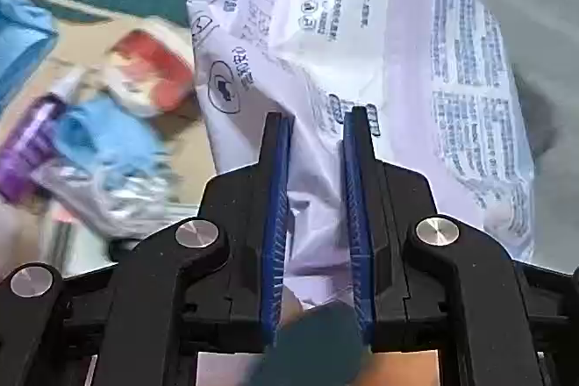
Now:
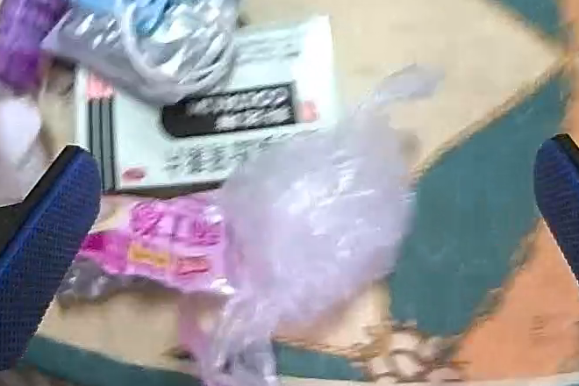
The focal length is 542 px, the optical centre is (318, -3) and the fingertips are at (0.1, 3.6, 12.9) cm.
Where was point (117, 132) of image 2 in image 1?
[73, 247]
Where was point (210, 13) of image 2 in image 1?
[155, 188]
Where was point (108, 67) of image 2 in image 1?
[75, 204]
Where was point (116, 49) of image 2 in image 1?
[84, 193]
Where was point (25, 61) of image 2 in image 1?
[16, 182]
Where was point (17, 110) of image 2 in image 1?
[3, 212]
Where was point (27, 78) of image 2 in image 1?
[14, 194]
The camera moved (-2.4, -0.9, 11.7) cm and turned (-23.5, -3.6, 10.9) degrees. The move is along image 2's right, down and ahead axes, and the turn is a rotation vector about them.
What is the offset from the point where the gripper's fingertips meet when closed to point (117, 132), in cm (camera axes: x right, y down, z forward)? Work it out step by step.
In image 1: (73, 247)
Lens distortion: too large to triangulate
Estimated depth ≈ 23.3 cm
Right of the camera ≈ -9.3 cm
Down from the camera ≈ 6.2 cm
Offset = (right, down, depth) − fingertips = (-9.3, 6.2, 23.3) − (0.1, 3.6, 12.9) = (-9.4, 2.6, 10.4) cm
Between the fingers? no
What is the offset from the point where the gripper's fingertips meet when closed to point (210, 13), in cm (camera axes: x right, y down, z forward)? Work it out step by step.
In image 1: (155, 188)
Lens distortion: too large to triangulate
Estimated depth ≈ 24.7 cm
Right of the camera = (x − centre x) × depth ÷ focal length = (210 − 318) × 24.7 ÷ 542 = -4.9 cm
Down from the camera = (y − centre y) × depth ÷ focal length = (13 − (-3)) × 24.7 ÷ 542 = 0.7 cm
Offset = (right, down, depth) − fingertips = (-4.9, 0.7, 24.7) − (0.1, 3.6, 12.9) = (-5.0, -2.9, 11.8) cm
Between the fingers? no
